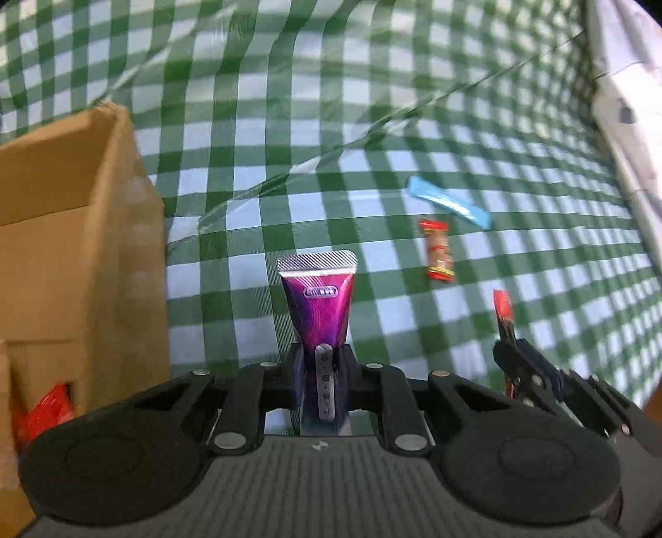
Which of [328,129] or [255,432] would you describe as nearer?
[255,432]

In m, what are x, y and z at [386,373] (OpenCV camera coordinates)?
(0.021, 0.031, 0.095)

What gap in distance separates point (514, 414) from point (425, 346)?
19.3cm

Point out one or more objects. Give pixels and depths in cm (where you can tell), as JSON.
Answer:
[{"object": "blue stick", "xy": [449, 203], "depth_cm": 31.4}, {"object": "cardboard box", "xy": [83, 256]}, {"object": "small red candy", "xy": [437, 253], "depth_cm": 28.6}, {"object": "checked table", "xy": [413, 124], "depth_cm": 34.6}, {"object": "purple sachet", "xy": [319, 306], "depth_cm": 13.3}]

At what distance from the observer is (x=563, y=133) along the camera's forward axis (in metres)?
0.444

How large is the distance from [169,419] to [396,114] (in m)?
0.374

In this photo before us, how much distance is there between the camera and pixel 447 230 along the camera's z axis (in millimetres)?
303

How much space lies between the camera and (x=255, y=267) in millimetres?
257

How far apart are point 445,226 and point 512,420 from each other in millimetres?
272

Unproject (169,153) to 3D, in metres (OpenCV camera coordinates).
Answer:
(-0.164, -0.132, 0.281)

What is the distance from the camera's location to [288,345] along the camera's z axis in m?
0.237

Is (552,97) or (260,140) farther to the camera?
(552,97)

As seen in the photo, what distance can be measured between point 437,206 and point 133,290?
0.967ft

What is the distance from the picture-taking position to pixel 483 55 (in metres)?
0.319

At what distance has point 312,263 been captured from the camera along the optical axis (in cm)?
13.9

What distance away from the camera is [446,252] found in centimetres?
28.7

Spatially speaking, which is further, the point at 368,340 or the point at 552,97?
the point at 552,97

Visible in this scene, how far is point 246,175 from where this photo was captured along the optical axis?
289 mm
